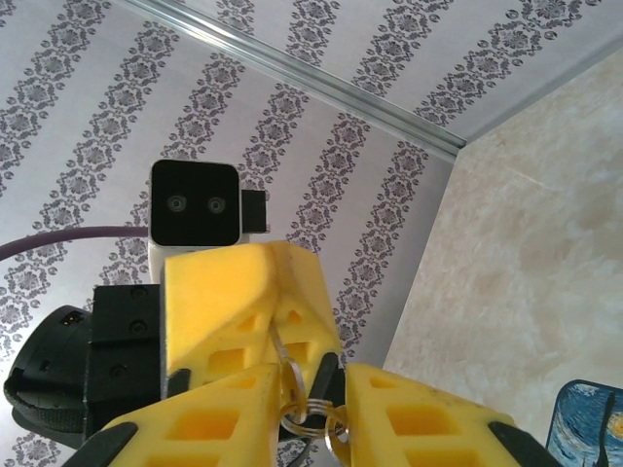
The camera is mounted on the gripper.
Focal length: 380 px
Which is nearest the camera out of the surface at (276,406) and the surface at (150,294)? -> The surface at (276,406)
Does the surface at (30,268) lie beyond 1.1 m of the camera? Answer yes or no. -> No
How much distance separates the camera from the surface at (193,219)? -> 0.182 m
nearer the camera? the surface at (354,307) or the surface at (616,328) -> The surface at (616,328)
